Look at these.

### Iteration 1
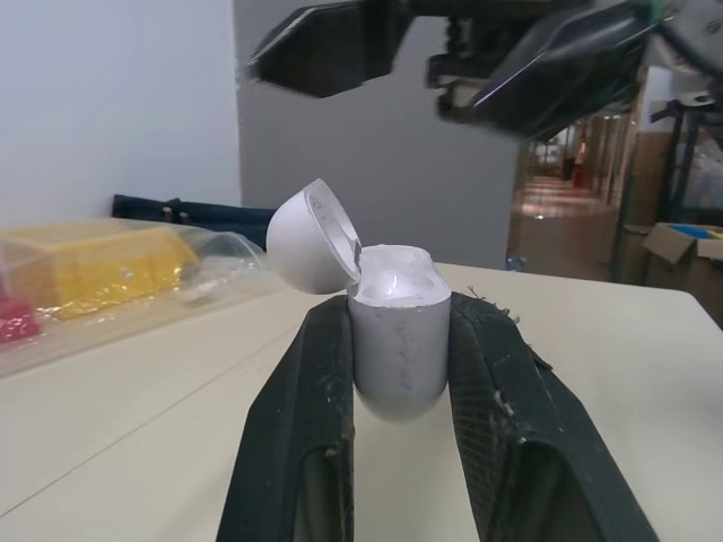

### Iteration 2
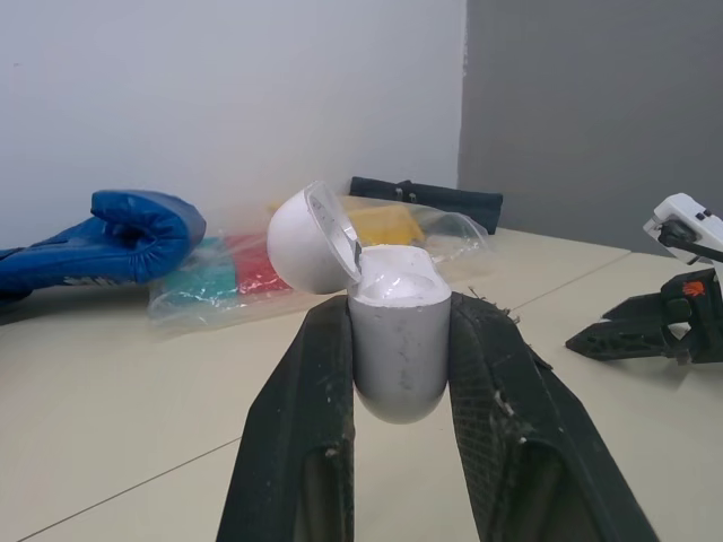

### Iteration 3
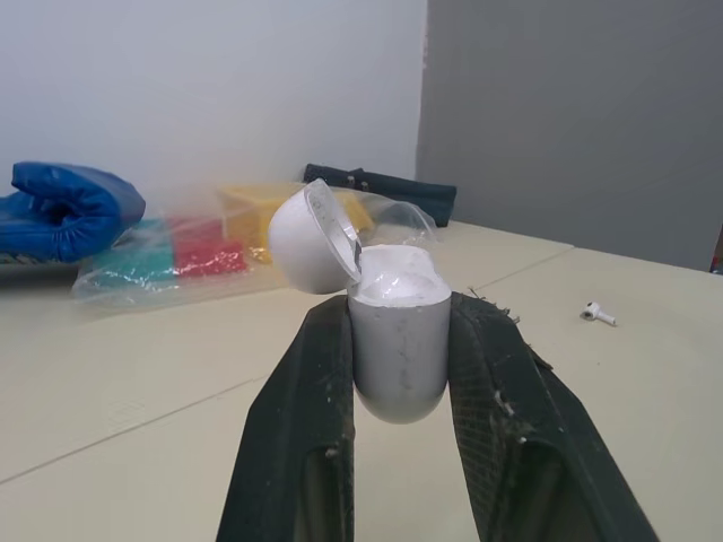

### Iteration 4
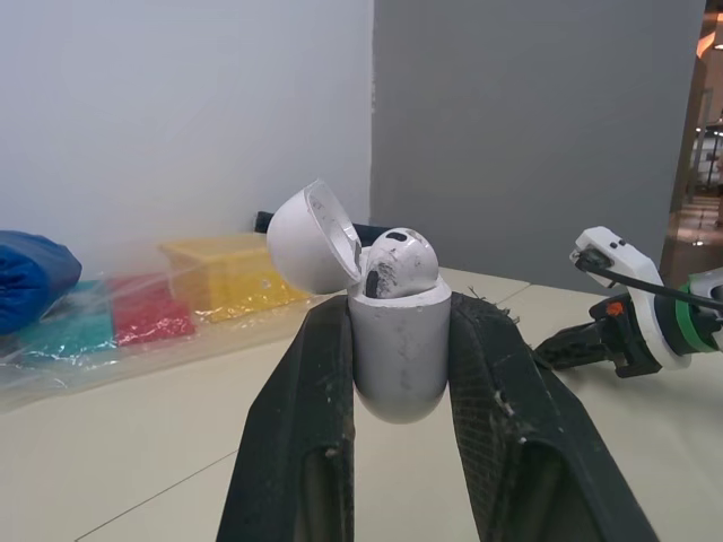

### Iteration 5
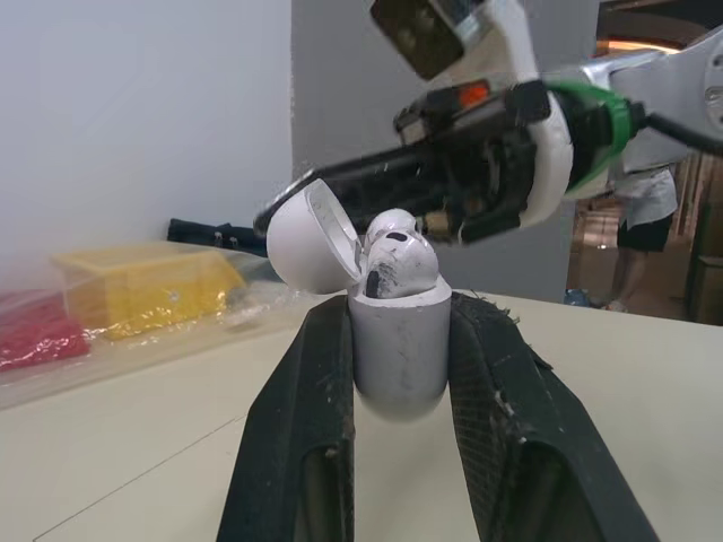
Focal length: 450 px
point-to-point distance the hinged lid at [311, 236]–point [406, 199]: 9 cm
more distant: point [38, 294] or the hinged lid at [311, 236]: Point [38, 294]
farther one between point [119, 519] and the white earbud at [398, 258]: Point [119, 519]
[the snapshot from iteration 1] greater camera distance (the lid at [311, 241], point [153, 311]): Point [153, 311]
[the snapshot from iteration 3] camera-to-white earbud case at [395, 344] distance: 8 cm
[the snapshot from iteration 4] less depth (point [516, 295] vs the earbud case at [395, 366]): The earbud case at [395, 366]
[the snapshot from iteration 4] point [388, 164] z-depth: 96 cm
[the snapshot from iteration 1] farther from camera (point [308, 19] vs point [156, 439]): Point [156, 439]
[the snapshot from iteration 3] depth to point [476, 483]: 7 cm
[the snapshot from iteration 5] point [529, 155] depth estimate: 16 cm
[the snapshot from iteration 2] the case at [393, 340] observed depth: 8 cm
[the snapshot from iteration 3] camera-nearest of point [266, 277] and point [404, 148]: Point [266, 277]
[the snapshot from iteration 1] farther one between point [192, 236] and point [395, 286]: Point [192, 236]
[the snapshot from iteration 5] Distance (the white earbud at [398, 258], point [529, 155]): 10 cm
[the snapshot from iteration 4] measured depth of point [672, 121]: 70 cm
